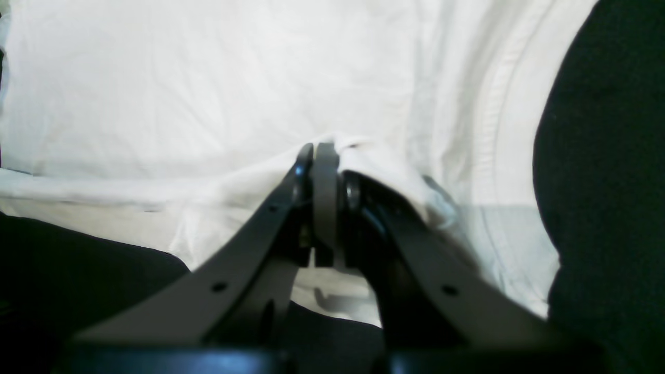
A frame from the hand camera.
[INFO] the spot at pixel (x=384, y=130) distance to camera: 8in.
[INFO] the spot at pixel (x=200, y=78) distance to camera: 9in.
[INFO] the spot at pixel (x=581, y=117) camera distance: 6in.
